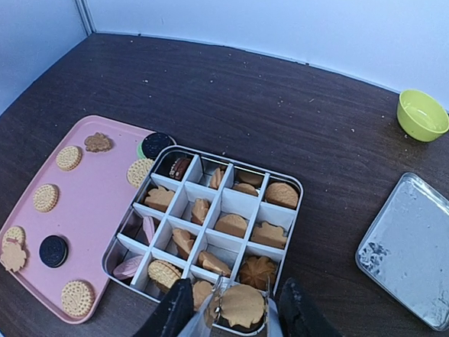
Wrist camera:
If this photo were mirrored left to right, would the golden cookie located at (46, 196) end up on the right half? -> Yes
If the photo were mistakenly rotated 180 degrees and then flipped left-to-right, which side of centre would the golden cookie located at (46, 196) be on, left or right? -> Left
